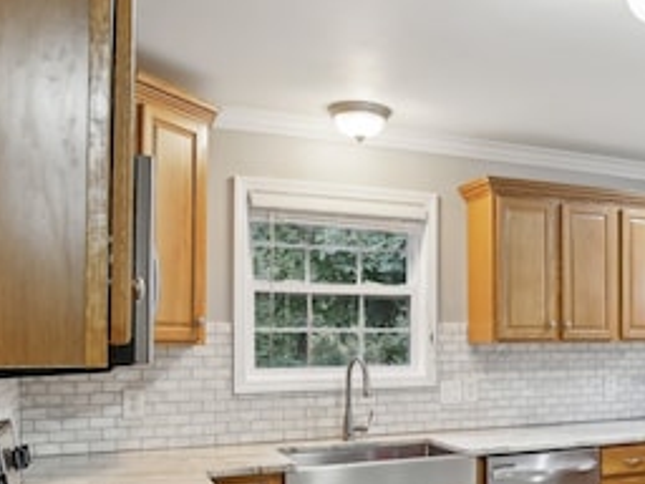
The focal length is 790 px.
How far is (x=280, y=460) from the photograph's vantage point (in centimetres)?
324

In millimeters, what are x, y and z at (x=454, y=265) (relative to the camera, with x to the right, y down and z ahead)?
(709, 126, 4167)

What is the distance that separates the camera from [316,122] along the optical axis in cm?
403

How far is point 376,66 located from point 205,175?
35.5 inches

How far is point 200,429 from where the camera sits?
12.3 ft

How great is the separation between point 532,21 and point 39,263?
7.22 feet

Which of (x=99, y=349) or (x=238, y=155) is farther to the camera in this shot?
(x=238, y=155)

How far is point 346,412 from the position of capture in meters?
3.84

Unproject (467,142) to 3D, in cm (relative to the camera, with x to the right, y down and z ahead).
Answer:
(79, -54, 425)

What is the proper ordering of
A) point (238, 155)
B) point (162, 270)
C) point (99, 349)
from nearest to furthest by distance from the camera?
point (99, 349)
point (162, 270)
point (238, 155)

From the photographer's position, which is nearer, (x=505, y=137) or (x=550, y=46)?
(x=550, y=46)

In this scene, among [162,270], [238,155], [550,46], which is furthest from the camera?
[238,155]

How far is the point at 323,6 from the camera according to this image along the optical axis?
2702 mm

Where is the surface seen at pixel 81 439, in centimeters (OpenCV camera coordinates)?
(-99, 85, 362)

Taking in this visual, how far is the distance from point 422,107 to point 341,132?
0.46m

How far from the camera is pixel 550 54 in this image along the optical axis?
2928 mm

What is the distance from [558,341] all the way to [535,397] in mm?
415

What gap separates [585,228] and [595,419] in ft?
3.78

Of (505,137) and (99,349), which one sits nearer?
(99,349)

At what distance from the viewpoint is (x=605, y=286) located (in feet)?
13.3

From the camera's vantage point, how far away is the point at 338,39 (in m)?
2.97

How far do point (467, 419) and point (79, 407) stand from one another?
183 centimetres

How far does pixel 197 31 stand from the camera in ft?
9.93
